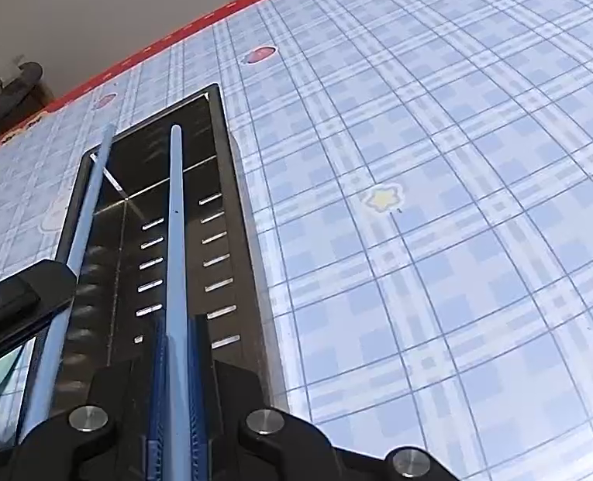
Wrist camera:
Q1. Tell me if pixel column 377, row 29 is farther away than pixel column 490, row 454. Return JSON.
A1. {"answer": true}

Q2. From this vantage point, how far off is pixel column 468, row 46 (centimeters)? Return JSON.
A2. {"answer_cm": 26.2}

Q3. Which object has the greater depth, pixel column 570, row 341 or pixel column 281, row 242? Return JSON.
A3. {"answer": "pixel column 281, row 242"}

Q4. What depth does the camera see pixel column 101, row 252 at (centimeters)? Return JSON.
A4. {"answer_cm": 23.5}

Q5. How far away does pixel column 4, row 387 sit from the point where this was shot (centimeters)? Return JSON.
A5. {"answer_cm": 21.5}

